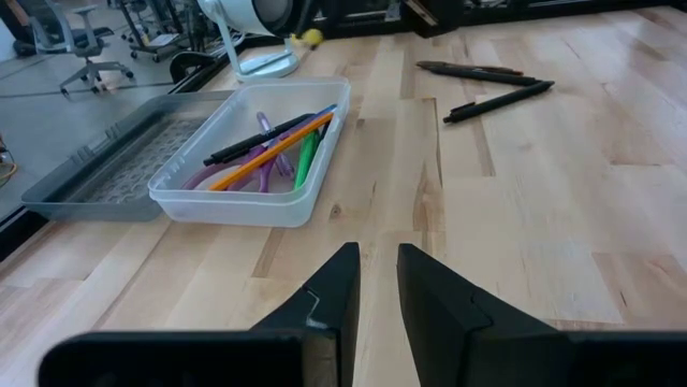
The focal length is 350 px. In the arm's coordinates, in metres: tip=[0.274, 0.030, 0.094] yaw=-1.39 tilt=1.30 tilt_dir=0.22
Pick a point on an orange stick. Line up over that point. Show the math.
Orange stick: pixel (239, 173)
Where the gripper would land: below the picture
Offset right in the picture: about -0.109 m
Offset up in the picture: about 0.167 m
Picture right, in the arm's axes = (cos(yaw), sin(yaw)) = (cos(-1.39), sin(-1.39)) = (0.180, -0.984)
Picture up, in the arm's axes = (-sin(yaw), cos(yaw)) = (0.984, 0.180)
Move = offset right * picture right + offset up * picture up = -0.109 * (0.180, -0.984) + 0.167 * (0.984, 0.180) = (0.145, 0.137) m
Goal = tip + move = (0.274, 0.030) + (0.145, 0.137) = (0.419, 0.167) m
Distance to move = sqrt(0.145^2 + 0.137^2) = 0.199 m
Lined up already (within 0.02 m)? 0.199 >= 0.02, so no
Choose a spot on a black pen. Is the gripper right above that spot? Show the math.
Black pen: pixel (468, 111)
Where the gripper would land: below the picture
Offset right in the picture: about 0.105 m
Offset up in the picture: about 0.265 m
Picture right, in the arm's axes = (cos(yaw), sin(yaw)) = (cos(-1.39), sin(-1.39)) = (0.180, -0.984)
Picture up, in the arm's axes = (-sin(yaw), cos(yaw)) = (0.984, 0.180)
Move = offset right * picture right + offset up * picture up = 0.105 * (0.180, -0.984) + 0.265 * (0.984, 0.180) = (0.280, -0.056) m
Goal = tip + move = (0.274, 0.030) + (0.280, -0.056) = (0.554, -0.026) m
Distance to move = sqrt(0.280^2 + (-0.056)^2) = 0.286 m
Lined up (within 0.02 m)? 0.286 >= 0.02, so no
